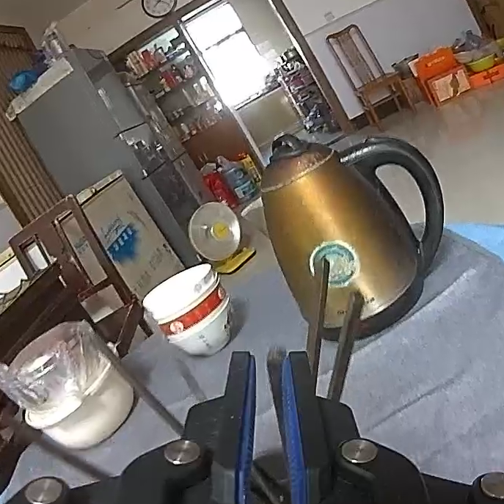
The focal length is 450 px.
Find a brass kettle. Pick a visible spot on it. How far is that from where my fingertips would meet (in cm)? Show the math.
Where the fingertips would meet: at (266, 369), depth ≈ 12.9 cm
Brass kettle: at (326, 202), depth ≈ 46.3 cm
Ahead = object depth − fingertip depth = 46.3 − 12.9 = 33.4 cm
Right of the fingertips ≈ 6.5 cm
Down from the fingertips ≈ -8.1 cm
Total distance = √(ahead² + right² + down²) = √(33.4² + 6.5² + (-8.1)²) = 35.0 cm
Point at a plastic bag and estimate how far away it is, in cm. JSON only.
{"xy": [49, 377], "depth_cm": 53.9}
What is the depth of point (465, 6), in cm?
398.1
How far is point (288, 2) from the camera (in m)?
4.089
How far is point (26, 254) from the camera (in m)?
1.689
